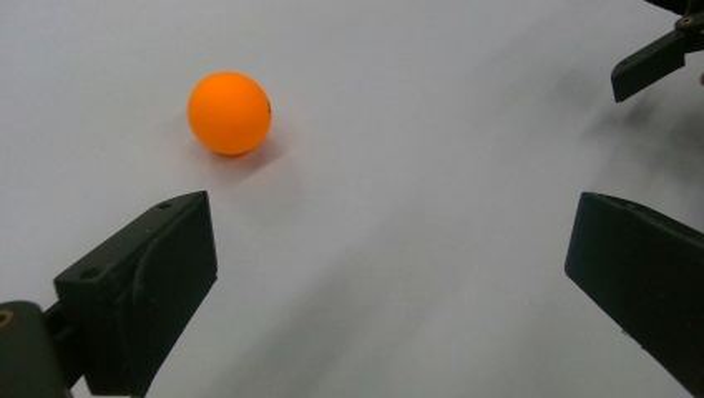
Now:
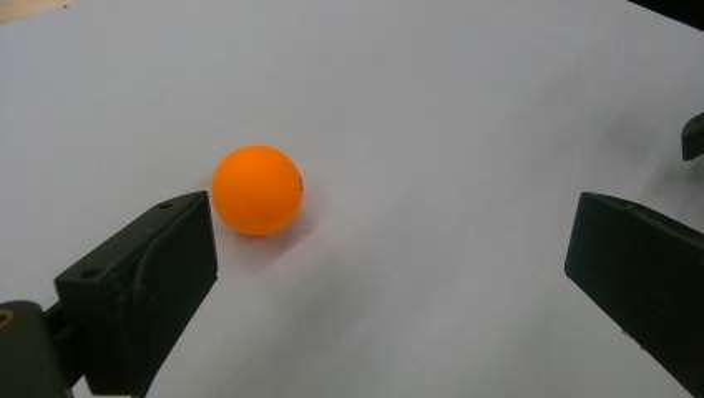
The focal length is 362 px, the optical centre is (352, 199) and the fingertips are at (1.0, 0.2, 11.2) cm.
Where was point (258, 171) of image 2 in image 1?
[230, 94]
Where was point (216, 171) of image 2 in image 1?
[191, 95]
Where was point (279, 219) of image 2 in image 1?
[251, 142]
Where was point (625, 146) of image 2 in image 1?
[571, 96]
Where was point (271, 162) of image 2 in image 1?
[242, 89]
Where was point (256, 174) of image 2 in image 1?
[228, 96]
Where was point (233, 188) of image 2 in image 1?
[207, 111]
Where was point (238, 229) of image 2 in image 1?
[213, 148]
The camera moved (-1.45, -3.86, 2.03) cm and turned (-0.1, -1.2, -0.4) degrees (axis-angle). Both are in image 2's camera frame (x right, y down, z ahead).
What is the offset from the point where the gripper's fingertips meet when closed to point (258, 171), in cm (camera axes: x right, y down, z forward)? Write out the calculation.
Same point in image 1: (230, 94)
Lens distortion: small
Without the rotation = (230, 94) rotated by (0.1, 1.2, 0.4) degrees = (239, 93)
Shift in y = 93 − 171 = -78 px
Pixels from centre = 93 − 199 = -106 px
Depth = (focal length × move down − pixels from centre × move ahead) ÷ shift = (362 × (-3.86) − (-106) × 2.03) ÷ (-78) = (-1397.32 − (-215.18)) ÷ (-78) = -1182.14 ÷ (-78) = 15.2 cm
Right of the camera = (x − centre x) × depth ÷ focal length = (258 − 352) × 15.2 ÷ 362 = -3.9 cm
Down from the camera = (y − centre y) × depth ÷ focal length = (171 − 199) × 15.2 ÷ 362 = -1.2 cm
From the fingertips = (right, down, depth) − fingertips = (-3.9, -1.2, 15.2) − (1.0, 0.2, 11.2) = (-4.9, -1.4, 4.0) cm
If I closed now, would that point be between the fingertips? no
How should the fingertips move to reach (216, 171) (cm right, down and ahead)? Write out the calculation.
Same point in image 1: (191, 95)
Lens distortion: small
Without the rotation = (191, 95) rotated by (0.1, 1.2, 0.4) degrees = (201, 94)
Shift in y = 94 − 171 = -77 px
Pixels from centre = 94 − 199 = -105 px
Depth = (focal length × move down − pixels from centre × move ahead) ÷ shift = (362 × (-3.86) − (-105) × 2.03) ÷ (-77) = (-1397.32 − (-213.15)) ÷ (-77) = -1184.17 ÷ (-77) = 15.4 cm
Right of the camera = (x − centre x) × depth ÷ focal length = (216 − 352) × 15.4 ÷ 362 = -5.8 cm
Down from the camera = (y − centre y) × depth ÷ focal length = (171 − 199) × 15.4 ÷ 362 = -1.2 cm
From the fingertips = (right, down, depth) − fingertips = (-5.8, -1.2, 15.4) − (1.0, 0.2, 11.2) = (-6.8, -1.4, 4.2) cm
If I closed now, would that point be between the fingertips? no
